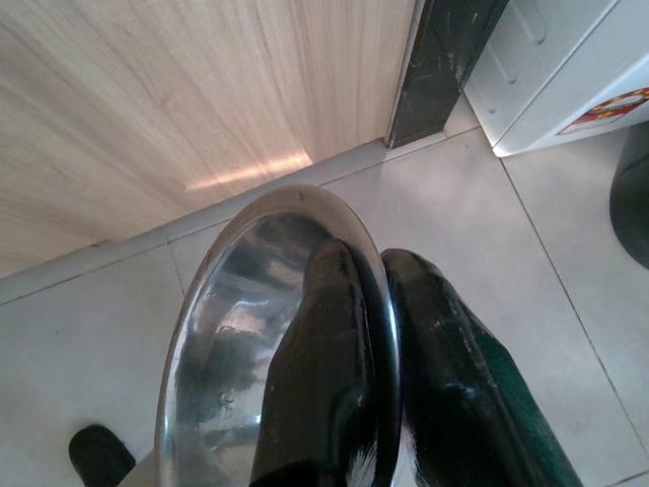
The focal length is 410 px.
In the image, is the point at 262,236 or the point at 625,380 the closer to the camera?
the point at 262,236

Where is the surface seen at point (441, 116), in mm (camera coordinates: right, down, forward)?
(187, -198, 645)

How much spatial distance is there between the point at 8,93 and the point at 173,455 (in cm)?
32.5

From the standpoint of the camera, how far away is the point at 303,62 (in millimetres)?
426

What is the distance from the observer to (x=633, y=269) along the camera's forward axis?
0.653 meters

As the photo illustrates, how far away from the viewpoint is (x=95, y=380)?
2.172ft

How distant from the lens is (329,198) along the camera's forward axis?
0.373 feet

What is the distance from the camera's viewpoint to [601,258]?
658 millimetres

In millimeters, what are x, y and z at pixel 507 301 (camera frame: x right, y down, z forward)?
(297, 100, 656)

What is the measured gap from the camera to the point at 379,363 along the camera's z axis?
7.0cm

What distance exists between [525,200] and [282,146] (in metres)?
0.414

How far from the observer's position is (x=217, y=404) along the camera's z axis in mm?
166

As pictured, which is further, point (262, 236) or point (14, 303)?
point (14, 303)

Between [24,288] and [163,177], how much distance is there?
38.0cm

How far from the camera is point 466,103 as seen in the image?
2.303ft

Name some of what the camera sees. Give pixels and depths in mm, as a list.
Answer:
- pale tiled floor (506, 254): 667 mm
- light wood cabinet doors (183, 91): 397 mm
- shiny round steel bowl (243, 334): 171 mm

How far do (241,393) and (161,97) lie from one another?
32.9cm

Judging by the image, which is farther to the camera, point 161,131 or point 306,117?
point 306,117
